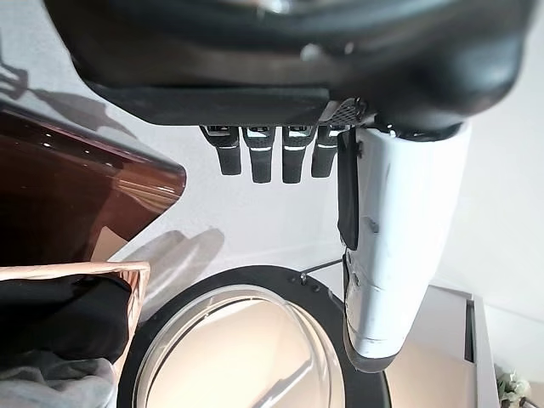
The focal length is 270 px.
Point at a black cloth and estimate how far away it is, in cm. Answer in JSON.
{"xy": [72, 316], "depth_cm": 22.2}
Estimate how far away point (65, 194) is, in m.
0.285
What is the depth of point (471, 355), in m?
0.779
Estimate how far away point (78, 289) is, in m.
0.236
